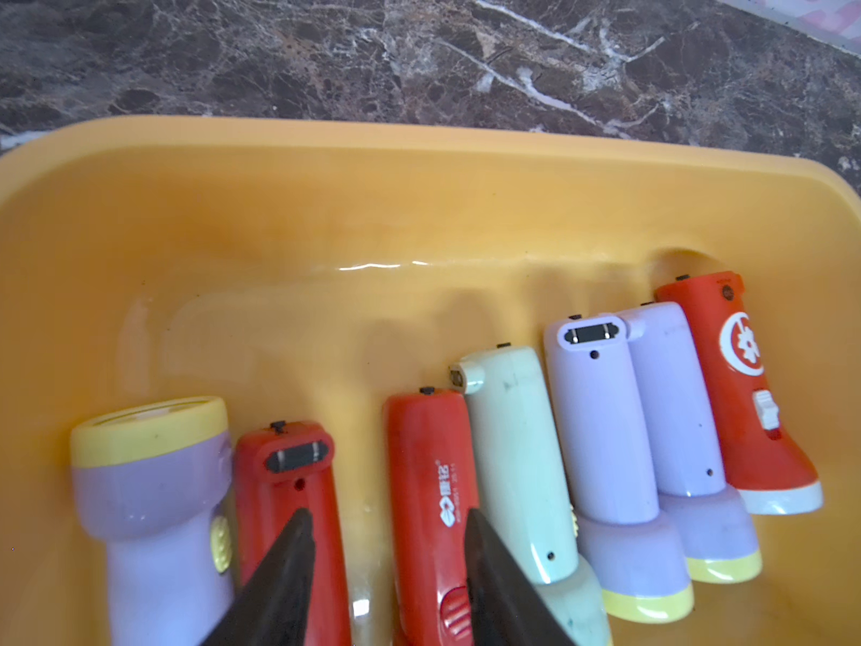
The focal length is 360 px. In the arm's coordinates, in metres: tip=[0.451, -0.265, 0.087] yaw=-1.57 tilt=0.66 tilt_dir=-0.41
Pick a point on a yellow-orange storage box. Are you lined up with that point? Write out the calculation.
Yellow-orange storage box: at (386, 134)
Going straight down, the gripper lands at: (343, 462)
Offset right in the image ≈ 0.000 m
Offset up in the image ≈ 0.102 m
Image right, in the arm's axes = (cos(yaw), sin(yaw)) = (cos(-1.57), sin(-1.57)) = (0.001, -1.000)
Image up, in the arm's axes = (-sin(yaw), cos(yaw)) = (1.000, 0.001)
Move = offset right * image right + offset up * image up = 0.000 * (0.001, -1.000) + 0.102 * (1.000, 0.001) = (0.102, 0.000) m
Goal = tip + move = (0.451, -0.265) + (0.102, 0.000) = (0.553, -0.265) m
Distance to move = sqrt(0.102^2 + 0.000^2) = 0.102 m
Lined up (within 0.02 m)? 0.102 >= 0.02, so no
